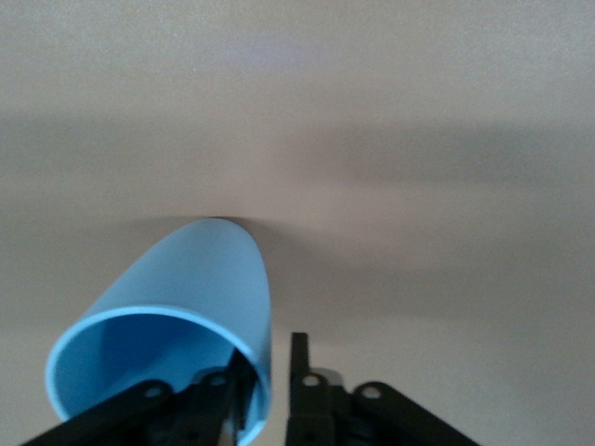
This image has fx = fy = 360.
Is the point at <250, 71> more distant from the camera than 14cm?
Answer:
yes
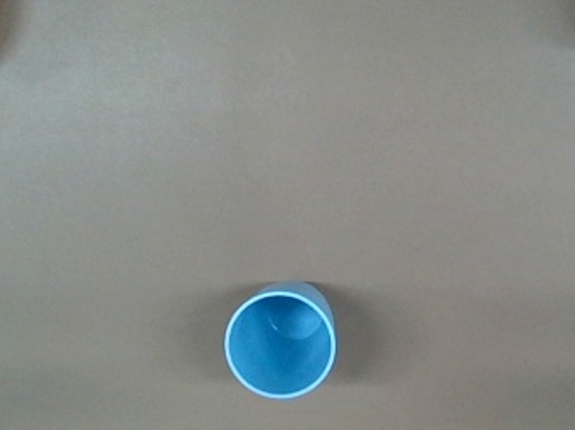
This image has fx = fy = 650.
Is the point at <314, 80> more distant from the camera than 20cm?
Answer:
yes
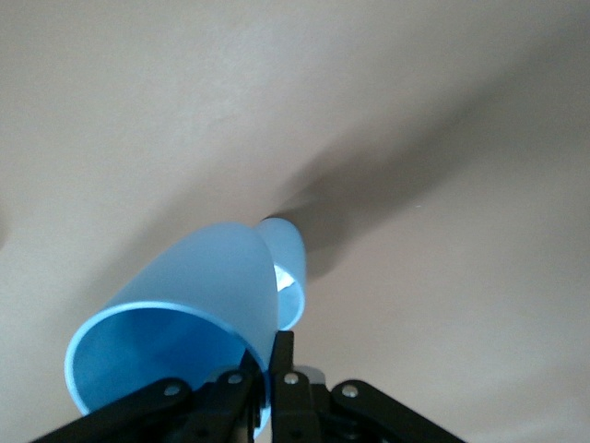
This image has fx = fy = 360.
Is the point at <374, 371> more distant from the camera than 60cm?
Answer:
no
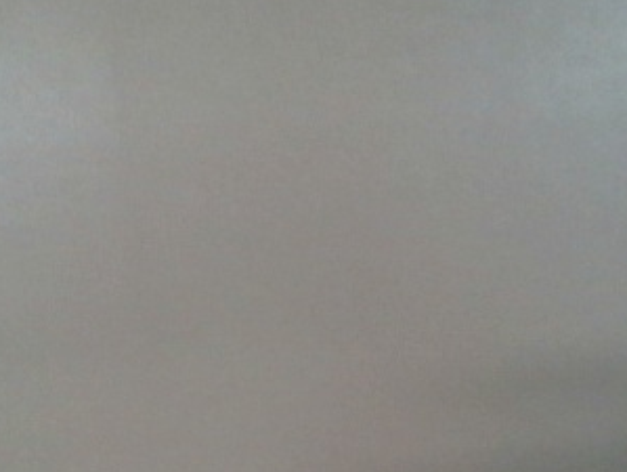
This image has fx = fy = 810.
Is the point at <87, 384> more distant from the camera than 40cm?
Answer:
yes
